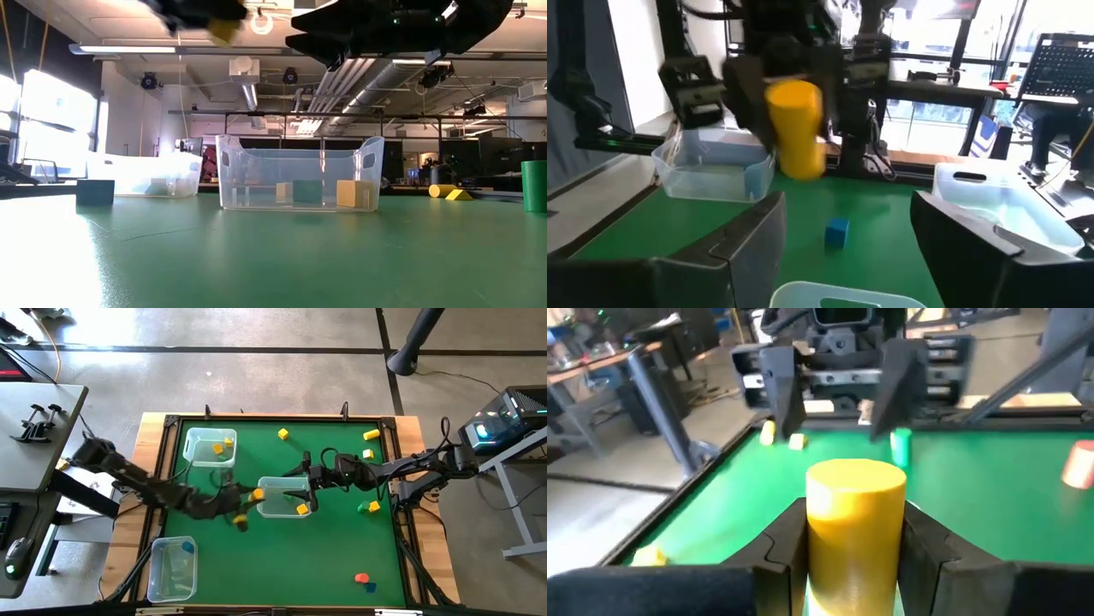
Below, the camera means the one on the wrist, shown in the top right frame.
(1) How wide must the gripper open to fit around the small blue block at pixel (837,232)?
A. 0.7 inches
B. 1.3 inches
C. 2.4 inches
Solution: B.
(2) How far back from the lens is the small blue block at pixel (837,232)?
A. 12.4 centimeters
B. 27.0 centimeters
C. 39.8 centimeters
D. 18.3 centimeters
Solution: C.
